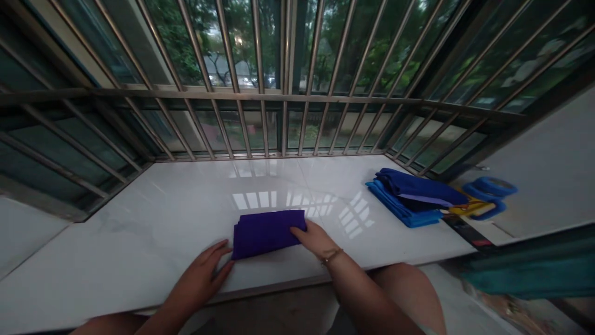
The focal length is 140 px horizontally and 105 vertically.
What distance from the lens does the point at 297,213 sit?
49.7cm

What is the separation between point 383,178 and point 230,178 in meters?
0.904

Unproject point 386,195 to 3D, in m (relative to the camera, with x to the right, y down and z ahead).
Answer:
(0.378, 0.176, 0.587)

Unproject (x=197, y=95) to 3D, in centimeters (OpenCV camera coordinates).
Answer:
(-36.8, -34.1, 55.4)

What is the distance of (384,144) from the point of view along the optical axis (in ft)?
3.378

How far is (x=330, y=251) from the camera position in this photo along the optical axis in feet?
1.066

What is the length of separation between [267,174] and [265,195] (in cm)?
33.6

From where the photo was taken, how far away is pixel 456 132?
2.122 feet

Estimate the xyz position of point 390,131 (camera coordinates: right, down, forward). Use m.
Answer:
(0.659, -0.281, 0.975)

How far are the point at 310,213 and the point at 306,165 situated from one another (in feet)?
1.876

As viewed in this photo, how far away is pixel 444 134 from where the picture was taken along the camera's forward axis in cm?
68.3

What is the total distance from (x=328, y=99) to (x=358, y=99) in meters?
0.148

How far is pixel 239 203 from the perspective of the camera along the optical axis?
125.6 centimetres

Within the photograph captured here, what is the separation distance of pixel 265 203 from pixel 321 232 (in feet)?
3.513

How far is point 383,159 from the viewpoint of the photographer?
38.65 inches

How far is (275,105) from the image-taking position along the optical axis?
0.658 meters

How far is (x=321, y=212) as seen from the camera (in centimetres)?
123.5
